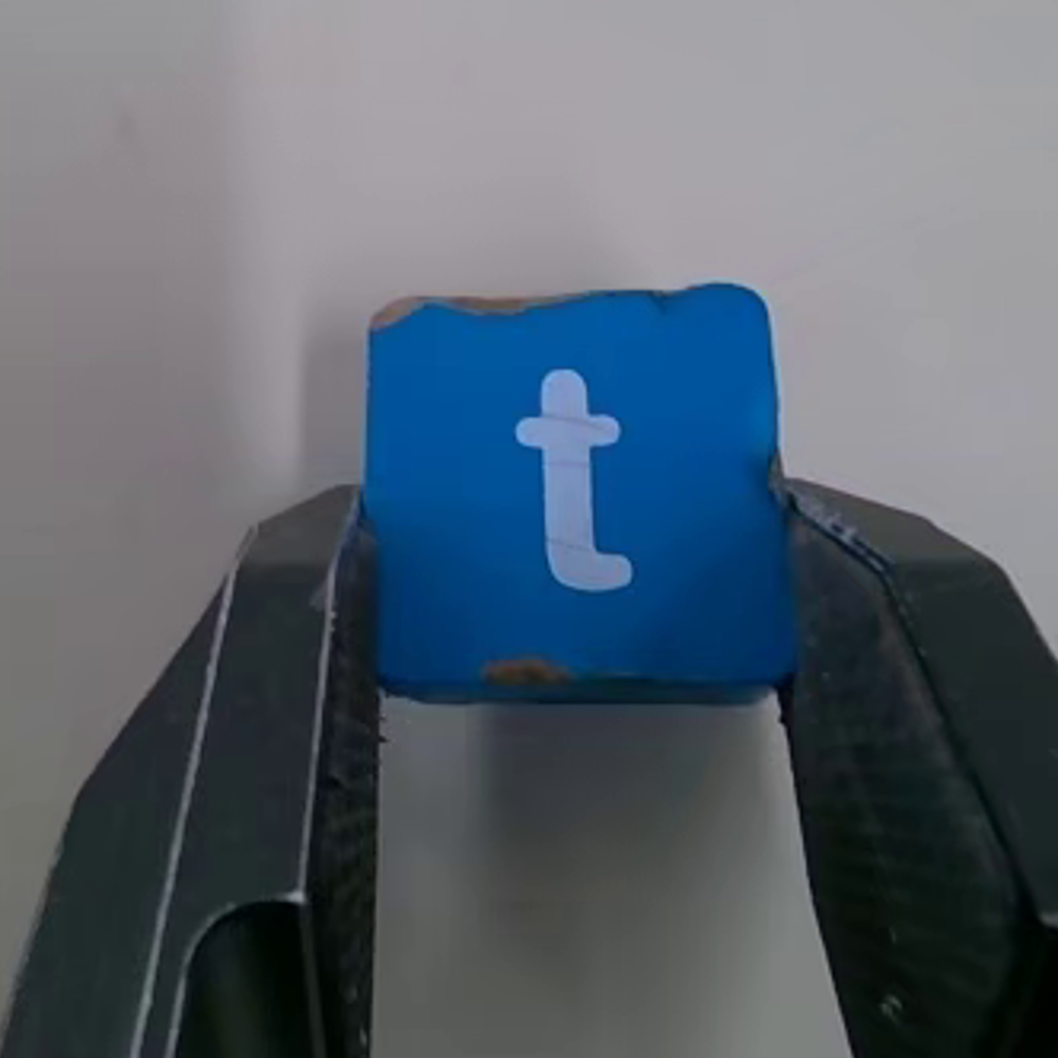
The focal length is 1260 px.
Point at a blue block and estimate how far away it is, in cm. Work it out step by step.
Pixel: (575, 508)
Opposite edges: (564, 299), (586, 697)
Apparent size = √((586 − 564)² + (697 − 299)²) = 399 px
Physical size ≈ 3.3 cm
Depth = focal length × physical size / apparent size = 1260 × 3.3 / 399 = 10.4 cm
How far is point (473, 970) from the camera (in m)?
0.094
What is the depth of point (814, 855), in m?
0.085
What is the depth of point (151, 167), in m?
0.125
